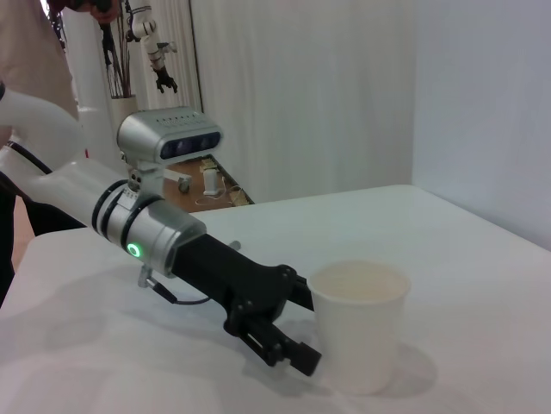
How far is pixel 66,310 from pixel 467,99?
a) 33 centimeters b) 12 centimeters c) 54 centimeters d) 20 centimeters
c
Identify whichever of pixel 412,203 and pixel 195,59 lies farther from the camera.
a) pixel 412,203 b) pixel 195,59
b
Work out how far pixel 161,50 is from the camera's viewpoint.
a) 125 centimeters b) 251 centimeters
b
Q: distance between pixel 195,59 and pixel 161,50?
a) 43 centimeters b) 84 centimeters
b
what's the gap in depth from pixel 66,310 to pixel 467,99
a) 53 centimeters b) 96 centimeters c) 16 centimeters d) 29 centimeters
c
